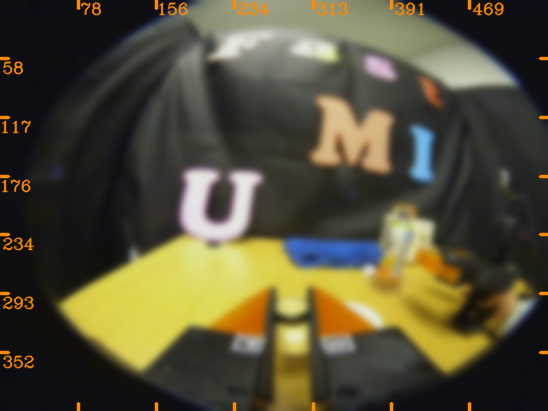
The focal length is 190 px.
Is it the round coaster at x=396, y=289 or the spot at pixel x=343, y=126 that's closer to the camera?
round coaster at x=396, y=289

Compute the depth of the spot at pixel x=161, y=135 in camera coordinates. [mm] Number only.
560

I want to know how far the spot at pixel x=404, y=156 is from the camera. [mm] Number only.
605

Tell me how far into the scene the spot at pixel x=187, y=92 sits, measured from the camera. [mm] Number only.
581

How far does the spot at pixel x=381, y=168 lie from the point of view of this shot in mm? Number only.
620

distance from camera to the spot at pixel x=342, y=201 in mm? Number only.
665

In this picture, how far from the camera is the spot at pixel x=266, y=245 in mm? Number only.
625

